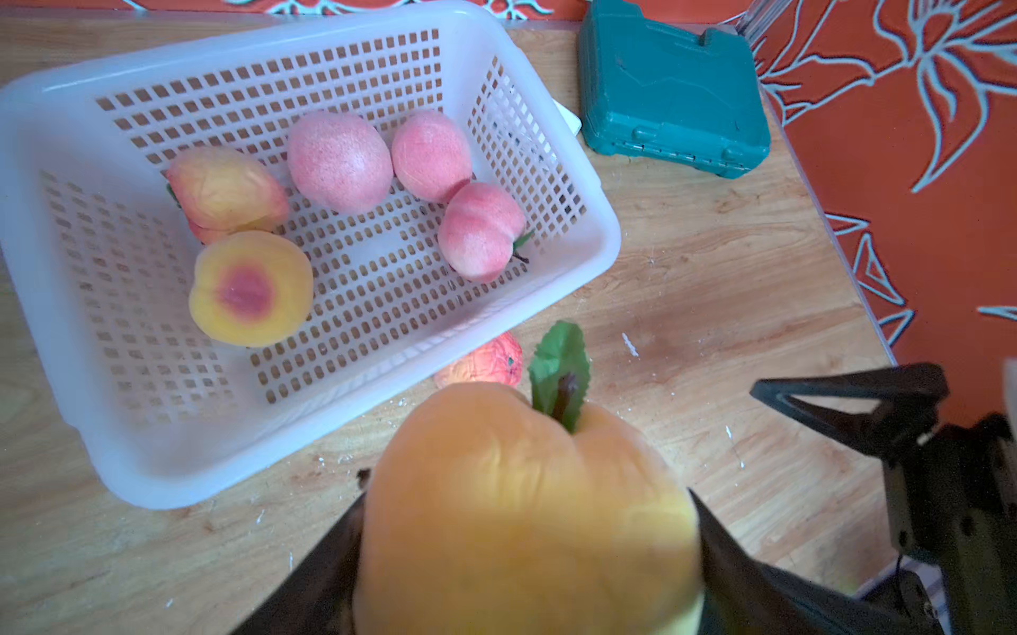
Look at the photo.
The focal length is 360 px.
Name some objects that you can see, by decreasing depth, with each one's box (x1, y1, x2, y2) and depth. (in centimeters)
teal plastic case: [579, 0, 771, 178]; 42.2 cm
pink peach: [392, 111, 472, 203]; 30.9 cm
pink peach: [438, 183, 526, 283]; 29.5 cm
pink peach: [288, 111, 394, 214]; 28.1 cm
halved yellow peach: [189, 231, 314, 347]; 24.0 cm
white plastic basket: [0, 2, 620, 509]; 22.1 cm

